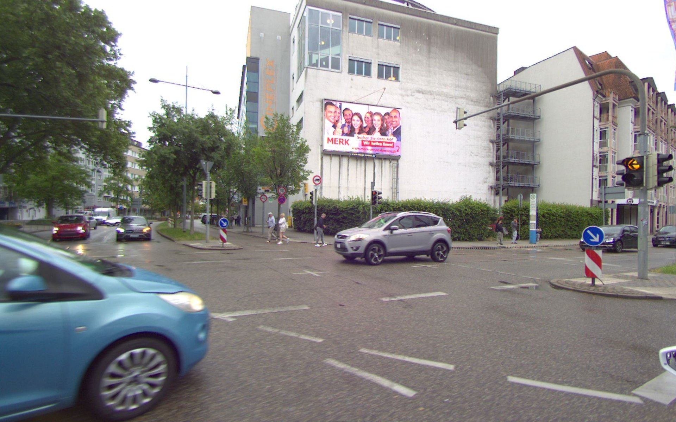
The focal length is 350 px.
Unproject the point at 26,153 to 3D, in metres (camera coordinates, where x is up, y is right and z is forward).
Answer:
(5.16, -28.07, 30.95)

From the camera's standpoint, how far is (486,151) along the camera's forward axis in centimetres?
4500

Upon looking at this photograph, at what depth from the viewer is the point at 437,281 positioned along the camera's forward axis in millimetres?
8036

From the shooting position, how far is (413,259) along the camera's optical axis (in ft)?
39.1

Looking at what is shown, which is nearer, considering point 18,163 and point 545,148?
point 18,163

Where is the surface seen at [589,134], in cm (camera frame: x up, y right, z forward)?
(896, 2921, 4061)

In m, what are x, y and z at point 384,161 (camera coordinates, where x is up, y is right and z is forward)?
(5.82, 5.10, 40.36)

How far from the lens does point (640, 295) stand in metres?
6.83

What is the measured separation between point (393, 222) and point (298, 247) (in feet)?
18.6

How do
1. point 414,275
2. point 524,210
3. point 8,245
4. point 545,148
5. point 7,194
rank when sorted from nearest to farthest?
point 8,245 < point 414,275 < point 524,210 < point 545,148 < point 7,194

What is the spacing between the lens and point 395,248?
11.3 metres

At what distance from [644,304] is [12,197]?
292ft

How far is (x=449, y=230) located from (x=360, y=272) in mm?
3765

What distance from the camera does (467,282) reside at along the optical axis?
7.79 meters

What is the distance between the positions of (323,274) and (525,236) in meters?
25.1

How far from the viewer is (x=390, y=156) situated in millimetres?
40523

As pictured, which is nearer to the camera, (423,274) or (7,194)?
(423,274)

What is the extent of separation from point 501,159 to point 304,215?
28303 millimetres

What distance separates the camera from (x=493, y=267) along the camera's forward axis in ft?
34.4

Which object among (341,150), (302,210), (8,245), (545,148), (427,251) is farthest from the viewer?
(545,148)

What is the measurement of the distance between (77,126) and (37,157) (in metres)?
13.9

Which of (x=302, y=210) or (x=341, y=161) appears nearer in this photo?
(x=302, y=210)

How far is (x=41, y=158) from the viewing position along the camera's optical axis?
101 feet
